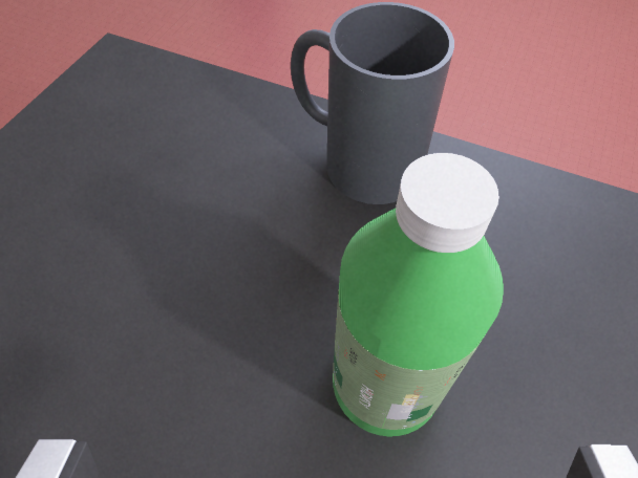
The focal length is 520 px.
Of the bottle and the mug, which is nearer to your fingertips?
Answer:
the bottle
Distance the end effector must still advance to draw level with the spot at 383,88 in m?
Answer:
0.228 m
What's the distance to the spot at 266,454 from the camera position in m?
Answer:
0.281 m
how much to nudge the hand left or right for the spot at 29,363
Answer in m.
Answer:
left: 0.178 m
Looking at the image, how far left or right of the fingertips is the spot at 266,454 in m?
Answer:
left: 0.037 m
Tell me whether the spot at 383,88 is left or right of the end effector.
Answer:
right
